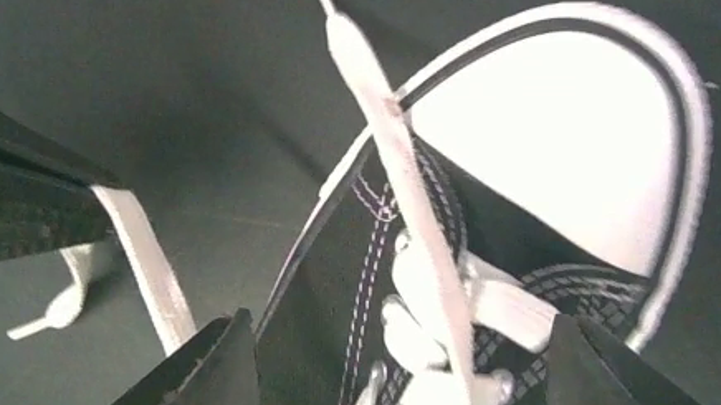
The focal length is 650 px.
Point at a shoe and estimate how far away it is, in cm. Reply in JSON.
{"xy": [525, 187], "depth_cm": 15.2}
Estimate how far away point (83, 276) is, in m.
0.227
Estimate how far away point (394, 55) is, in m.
0.210
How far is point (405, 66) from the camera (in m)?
0.209
